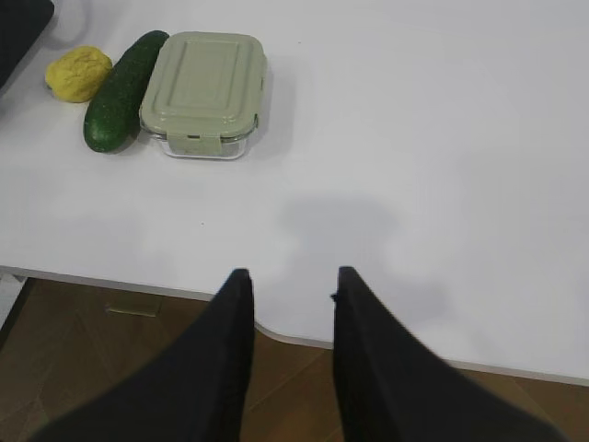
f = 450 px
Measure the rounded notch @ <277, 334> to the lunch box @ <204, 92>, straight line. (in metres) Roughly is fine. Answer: 0.23 m
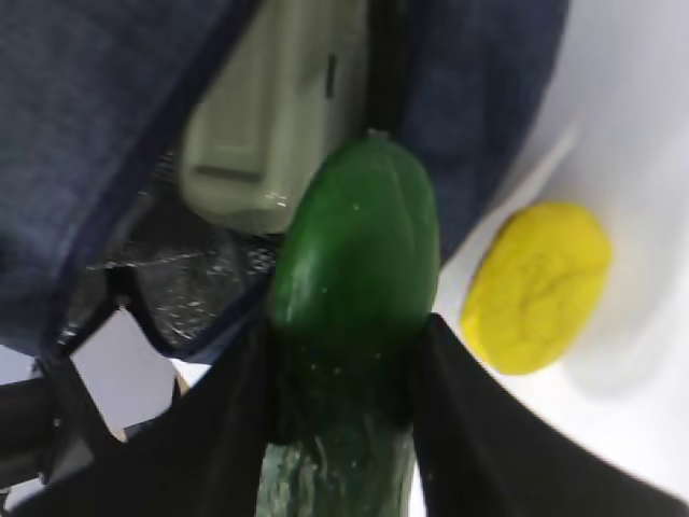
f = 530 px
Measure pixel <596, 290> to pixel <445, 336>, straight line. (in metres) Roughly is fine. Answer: 0.12 m
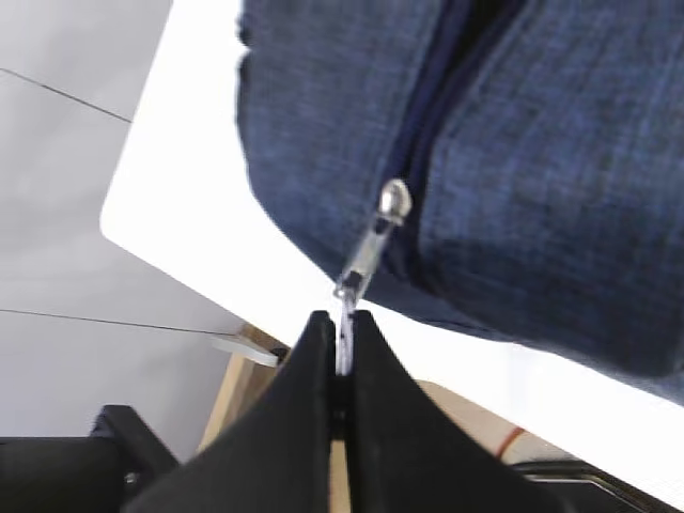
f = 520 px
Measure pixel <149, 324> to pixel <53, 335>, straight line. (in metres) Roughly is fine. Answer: 0.20 m
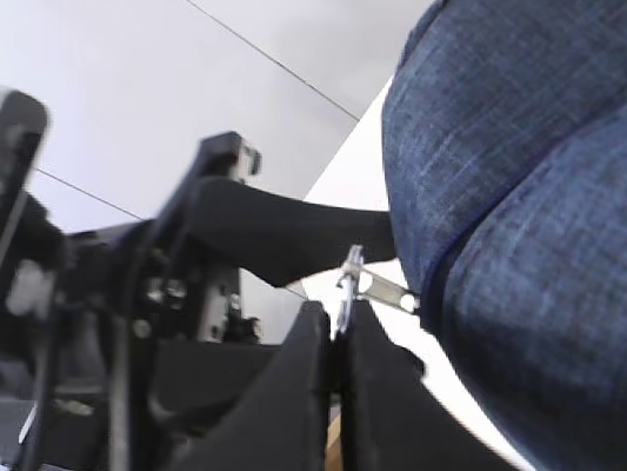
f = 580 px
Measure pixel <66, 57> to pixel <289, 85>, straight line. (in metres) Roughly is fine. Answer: 0.40 m
